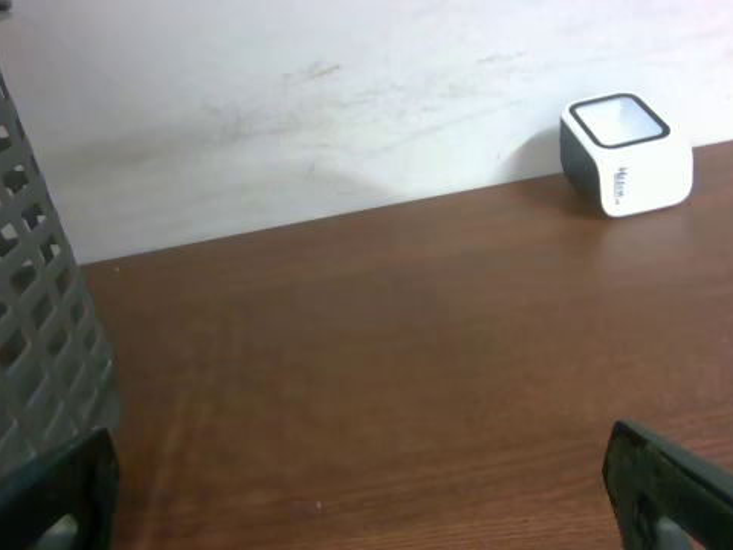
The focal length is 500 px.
**Question:** I'd like the distance from the camera to the point at x=290, y=381. Answer in m.
**Answer:** 0.38

**Question:** Is the distance from the camera to the point at x=567, y=116 greater than the distance to the point at x=678, y=251? True or false?
**Answer:** True.

**Question:** depth of the point at x=283, y=423
Answer in m.
**Answer:** 0.34

**Question:** Does the point at x=339, y=427 or the point at x=307, y=312 sit farther from the camera?
**Answer:** point at x=307, y=312

**Question:** The point at x=139, y=419 — depth in m?
**Answer:** 0.37

